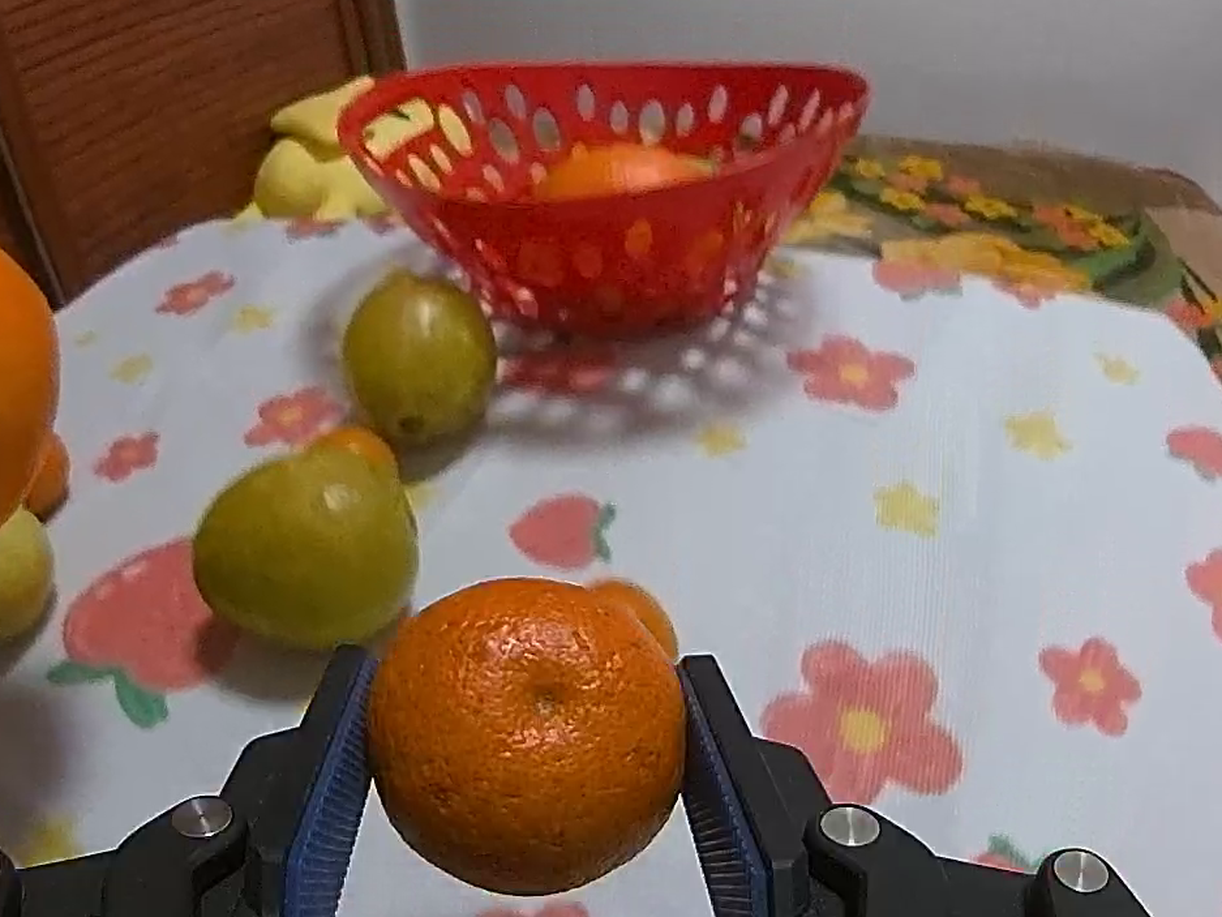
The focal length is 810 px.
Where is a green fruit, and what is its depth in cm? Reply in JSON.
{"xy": [308, 551], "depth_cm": 20.4}
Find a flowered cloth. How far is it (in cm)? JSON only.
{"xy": [917, 221], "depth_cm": 102.6}
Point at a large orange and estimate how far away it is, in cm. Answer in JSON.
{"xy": [526, 710], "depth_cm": 9.4}
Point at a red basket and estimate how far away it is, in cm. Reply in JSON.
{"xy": [663, 256], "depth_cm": 28.7}
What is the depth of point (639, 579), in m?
0.24
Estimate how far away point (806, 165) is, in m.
0.27
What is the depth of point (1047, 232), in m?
0.96
